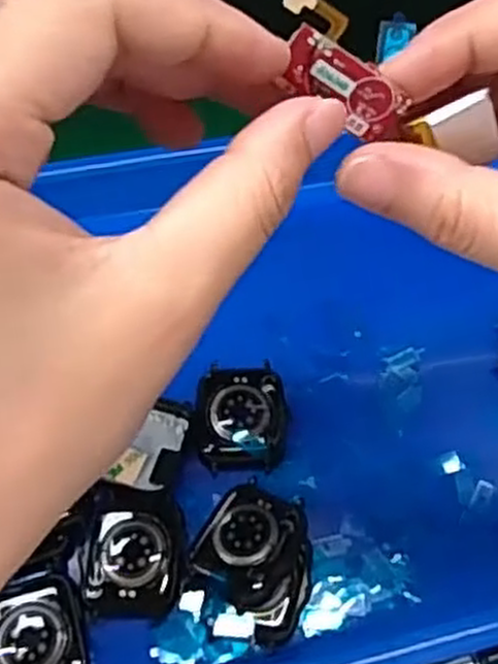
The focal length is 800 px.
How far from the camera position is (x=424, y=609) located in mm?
323

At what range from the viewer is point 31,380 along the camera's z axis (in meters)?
0.13

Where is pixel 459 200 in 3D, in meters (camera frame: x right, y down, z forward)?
(0.043, -0.027, 0.161)

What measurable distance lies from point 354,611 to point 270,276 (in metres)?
0.15

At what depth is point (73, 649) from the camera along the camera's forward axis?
0.31 m

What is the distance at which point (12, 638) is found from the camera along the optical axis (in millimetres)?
309

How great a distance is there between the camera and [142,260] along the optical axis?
139mm

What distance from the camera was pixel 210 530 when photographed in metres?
0.32

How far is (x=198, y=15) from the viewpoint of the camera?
0.14 m

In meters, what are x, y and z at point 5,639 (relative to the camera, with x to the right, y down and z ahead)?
(-0.087, 0.110, 0.308)

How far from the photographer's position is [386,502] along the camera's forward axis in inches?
13.39

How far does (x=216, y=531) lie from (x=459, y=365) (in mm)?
133

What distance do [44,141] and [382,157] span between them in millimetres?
71

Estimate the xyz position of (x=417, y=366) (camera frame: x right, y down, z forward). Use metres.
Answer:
(0.077, 0.015, 0.365)

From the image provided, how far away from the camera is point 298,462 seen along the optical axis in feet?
1.13
